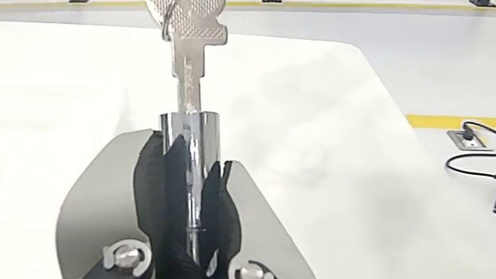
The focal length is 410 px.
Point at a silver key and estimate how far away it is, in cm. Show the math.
Position in the image: (186, 3)
Endpoints: (162, 33), (226, 28)
Size in the image = √((226 - 162)² + (33 - 28)²) = 64 px
True size ≈ 1.9 cm
Depth = focal length × true size / size in the image = 410 × 1.9 / 64 = 12.2 cm
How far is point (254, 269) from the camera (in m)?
0.087
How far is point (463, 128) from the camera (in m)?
1.496
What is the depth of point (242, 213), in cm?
10.4
